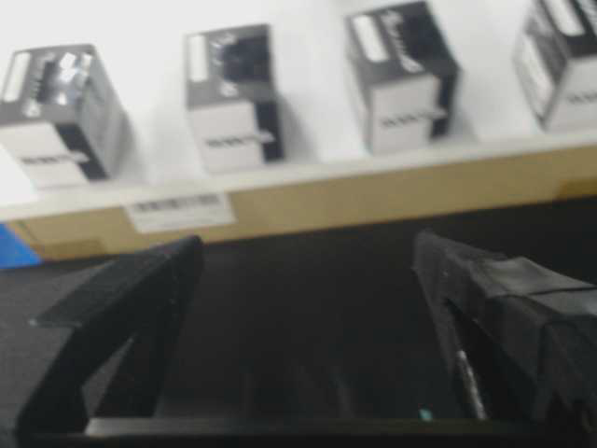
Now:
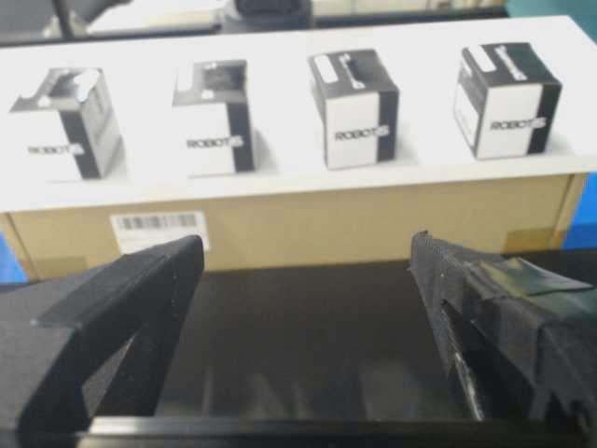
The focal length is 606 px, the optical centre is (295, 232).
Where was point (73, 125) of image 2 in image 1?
[71, 136]
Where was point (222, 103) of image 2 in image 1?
[247, 101]
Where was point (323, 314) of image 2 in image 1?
[364, 289]
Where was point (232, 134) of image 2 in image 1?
[260, 131]
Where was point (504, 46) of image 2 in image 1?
out of view
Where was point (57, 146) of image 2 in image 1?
[55, 155]
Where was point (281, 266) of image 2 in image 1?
[313, 231]
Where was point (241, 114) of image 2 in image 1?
[269, 109]
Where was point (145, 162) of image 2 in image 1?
[157, 152]
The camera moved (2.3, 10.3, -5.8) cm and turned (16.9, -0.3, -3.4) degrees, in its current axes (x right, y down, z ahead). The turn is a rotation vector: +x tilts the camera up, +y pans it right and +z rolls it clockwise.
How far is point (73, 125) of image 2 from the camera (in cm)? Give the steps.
Match in image 1: (71, 136)
Lens distortion: small
Corrected for the turn = (71, 136) rotated by (-16.9, 0.3, 3.4) degrees = (77, 303)
Disparity in y = 303 − 125 = 178 px
Pixels from centre = 303 − 232 = 71 px
Depth = (focal length × move down − pixels from centre × move ahead) / disparity = (606 × 10.3 − 71 × (-5.8)) / 178 = (6241.8 − (-411.8)) / 178 = 6653.6 / 178 = 37.4 cm
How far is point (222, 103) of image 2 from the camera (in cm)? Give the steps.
Match in image 1: (247, 101)
Lens distortion: small
Corrected for the turn = (247, 101) rotated by (-16.9, 0.3, 3.4) degrees = (254, 279)
Disparity in y = 279 − 103 = 176 px
Pixels from centre = 279 − 232 = 47 px
Depth = (focal length × move down − pixels from centre × move ahead) / disparity = (606 × 10.3 − 47 × (-5.8)) / 176 = (6241.8 − (-272.6)) / 176 = 6514.4 / 176 = 37.0 cm
